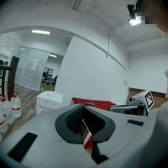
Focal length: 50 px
**Question:** Compare the dispenser at (49, 99) with the surface at (47, 82): which one is closer to the camera?
**Answer:** dispenser at (49, 99)

**Question:** For the log: distance between the surface at (127, 78) and the dispenser at (49, 99), in m? Digits only.
**Answer:** 2.69

**Question:** Can you tell how far the surface at (40, 88) is from the camera, in m? Digits only.
**Answer:** 2.51

**Question:** Is the surface at (127, 73) more distant from the camera than 5 meters? Return a boolean.
**Answer:** False

**Question:** Camera-to-surface at (127, 78) range, in m? Digits only.
**Answer:** 1.81

